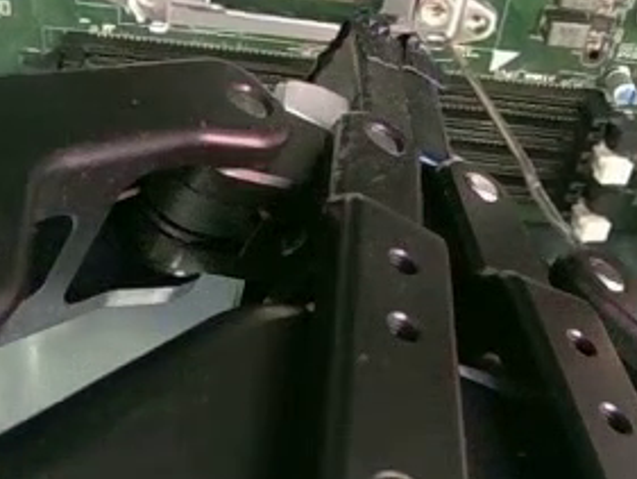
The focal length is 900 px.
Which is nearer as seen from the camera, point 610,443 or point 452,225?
point 610,443

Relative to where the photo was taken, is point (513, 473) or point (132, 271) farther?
point (132, 271)

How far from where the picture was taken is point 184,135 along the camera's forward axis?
0.321 feet

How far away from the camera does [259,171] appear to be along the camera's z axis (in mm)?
108

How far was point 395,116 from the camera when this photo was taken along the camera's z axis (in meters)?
0.130

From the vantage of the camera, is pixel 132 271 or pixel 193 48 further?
pixel 193 48

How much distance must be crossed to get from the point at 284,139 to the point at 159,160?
1.9 cm

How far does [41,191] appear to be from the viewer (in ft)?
0.270

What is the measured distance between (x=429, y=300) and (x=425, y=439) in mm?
20

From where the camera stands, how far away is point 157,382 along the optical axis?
75mm

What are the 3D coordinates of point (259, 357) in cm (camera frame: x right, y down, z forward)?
(-0.5, 1.0, 8.2)

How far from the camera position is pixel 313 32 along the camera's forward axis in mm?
223

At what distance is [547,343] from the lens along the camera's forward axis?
92 mm

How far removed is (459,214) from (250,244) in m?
0.027

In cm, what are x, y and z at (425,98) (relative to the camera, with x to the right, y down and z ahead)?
(1.7, -2.3, 14.4)

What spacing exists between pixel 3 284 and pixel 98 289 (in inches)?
1.28

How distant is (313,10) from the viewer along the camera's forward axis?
217mm

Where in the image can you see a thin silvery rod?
[533,185]
